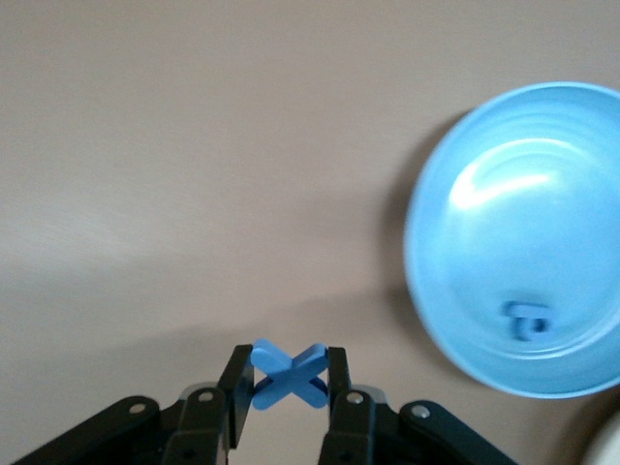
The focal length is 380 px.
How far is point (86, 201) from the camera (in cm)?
23.6
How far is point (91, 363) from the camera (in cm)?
24.1
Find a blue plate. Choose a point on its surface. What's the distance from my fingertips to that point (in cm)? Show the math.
Where the fingertips would meet: pixel (289, 378), depth ≈ 16.4 cm
Blue plate: pixel (513, 227), depth ≈ 25.2 cm
Ahead = object depth - fingertip depth = 25.2 - 16.4 = 8.8 cm
Right of the fingertips ≈ 14.6 cm
Down from the fingertips ≈ -6.9 cm
Total distance = √(ahead² + right² + down²) = √(8.8² + 14.6² + (-6.9)²) = 18.4 cm
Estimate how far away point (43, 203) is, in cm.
23.4
